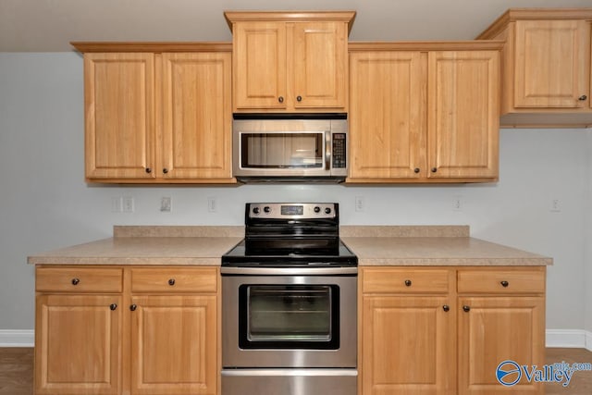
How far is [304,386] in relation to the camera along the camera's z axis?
184cm

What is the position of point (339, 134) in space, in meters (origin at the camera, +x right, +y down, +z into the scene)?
(0.29, -0.41, 2.15)

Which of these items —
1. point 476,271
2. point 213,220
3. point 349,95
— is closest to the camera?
point 476,271

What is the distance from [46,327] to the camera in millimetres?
1851

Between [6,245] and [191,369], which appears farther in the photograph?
[6,245]

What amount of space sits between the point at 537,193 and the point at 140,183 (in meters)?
3.08

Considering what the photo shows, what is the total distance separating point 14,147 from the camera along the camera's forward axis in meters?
2.64

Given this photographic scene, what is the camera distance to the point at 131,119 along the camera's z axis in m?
2.19

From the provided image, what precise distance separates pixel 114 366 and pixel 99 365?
9cm

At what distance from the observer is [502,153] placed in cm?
263

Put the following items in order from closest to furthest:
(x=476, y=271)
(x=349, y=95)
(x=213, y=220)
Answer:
(x=476, y=271) < (x=349, y=95) < (x=213, y=220)

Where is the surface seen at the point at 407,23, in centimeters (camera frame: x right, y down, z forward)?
(76, -119, 225)

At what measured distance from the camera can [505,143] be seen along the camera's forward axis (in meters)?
2.62

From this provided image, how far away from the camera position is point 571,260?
264 cm

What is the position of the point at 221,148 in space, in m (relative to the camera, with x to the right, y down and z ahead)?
(-0.50, -0.33, 2.20)

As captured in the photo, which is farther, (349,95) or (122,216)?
(122,216)

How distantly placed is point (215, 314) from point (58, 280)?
908 millimetres

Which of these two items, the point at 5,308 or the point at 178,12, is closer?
the point at 178,12

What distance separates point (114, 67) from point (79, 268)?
1309mm

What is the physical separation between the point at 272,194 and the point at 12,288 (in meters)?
2.25

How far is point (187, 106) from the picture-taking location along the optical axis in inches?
86.2

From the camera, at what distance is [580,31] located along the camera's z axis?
204cm

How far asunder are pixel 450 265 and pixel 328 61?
1450 mm
